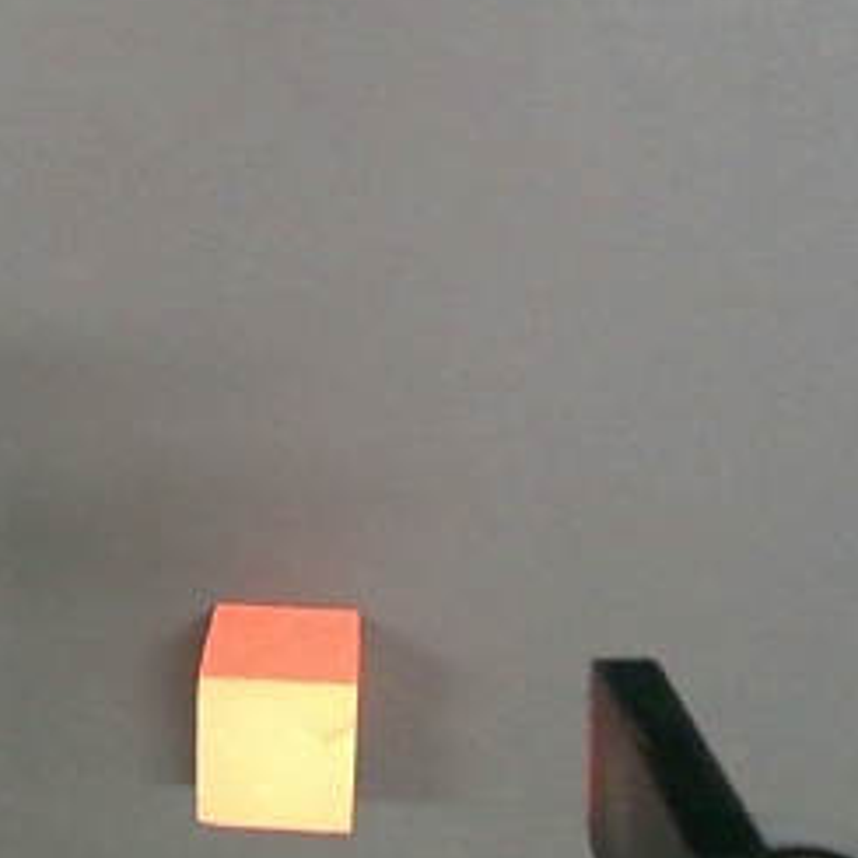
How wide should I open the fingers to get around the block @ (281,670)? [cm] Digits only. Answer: 5.9
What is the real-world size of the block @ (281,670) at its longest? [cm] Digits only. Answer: 8.3
